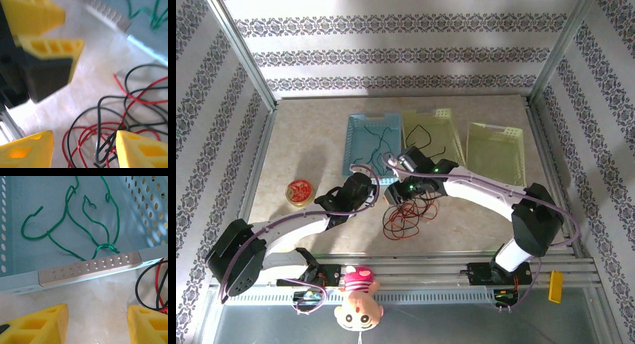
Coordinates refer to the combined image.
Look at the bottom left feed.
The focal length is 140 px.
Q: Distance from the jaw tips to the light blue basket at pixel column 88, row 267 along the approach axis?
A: 0.021m
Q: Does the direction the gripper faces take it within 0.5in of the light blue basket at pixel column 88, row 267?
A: no
